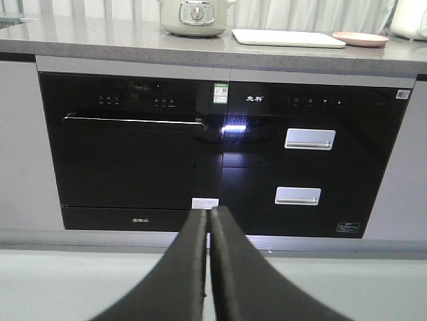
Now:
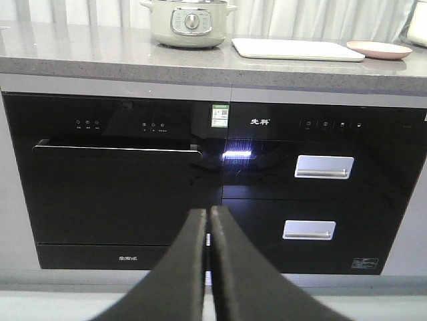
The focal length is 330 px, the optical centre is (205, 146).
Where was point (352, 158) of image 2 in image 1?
[334, 131]
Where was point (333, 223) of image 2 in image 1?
[319, 189]
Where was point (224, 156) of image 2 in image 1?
[223, 130]
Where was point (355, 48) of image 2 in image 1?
[338, 37]
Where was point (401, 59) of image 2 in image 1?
[379, 47]
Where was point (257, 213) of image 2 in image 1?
[252, 180]
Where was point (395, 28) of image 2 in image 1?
[380, 22]
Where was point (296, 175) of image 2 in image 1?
[286, 146]
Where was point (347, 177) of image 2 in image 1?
[330, 148]
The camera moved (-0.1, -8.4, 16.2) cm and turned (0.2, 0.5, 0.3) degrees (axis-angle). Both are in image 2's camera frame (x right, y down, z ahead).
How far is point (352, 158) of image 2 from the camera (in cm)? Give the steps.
Same point in image 1: (334, 131)
Lens distortion: small
Corrected for the turn = (334, 131) rotated by (-0.2, -0.5, -0.3) degrees = (331, 132)
Shift in y = 132 - 158 = -26 px
Pixels from centre = 132 - 146 = -14 px
Depth = (focal length · move down - pixels from centre · move ahead) / shift = (330 · (-8.4) - (-14) · 16.2) / (-26) = (-2772 - (-226.8)) / (-26) = -2545.2 / (-26) = 97.9 cm
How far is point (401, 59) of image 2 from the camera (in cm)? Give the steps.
Same point in image 1: (379, 47)
Lens distortion: small
Corrected for the turn = (379, 47) rotated by (-0.2, -0.5, -0.3) degrees = (375, 48)
Shift in x = 375 - 401 = -26 px
Pixels from centre = 375 - 205 = 170 px
Depth = (focal length · move right - pixels from centre · move ahead) / shift = (330 · (-0.1) - 170 · 16.2) / (-26) = (-33 - 2754) / (-26) = -2787 / (-26) = 107.2 cm
